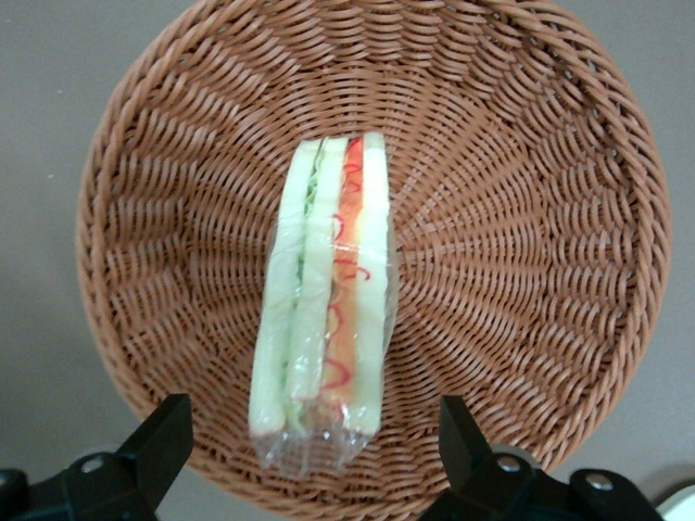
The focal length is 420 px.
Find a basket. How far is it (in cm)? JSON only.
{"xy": [521, 217], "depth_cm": 24.6}
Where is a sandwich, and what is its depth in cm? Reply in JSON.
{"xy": [323, 299], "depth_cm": 16.1}
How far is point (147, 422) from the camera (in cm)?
12.6
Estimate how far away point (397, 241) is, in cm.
24.9
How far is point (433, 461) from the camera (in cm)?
24.7
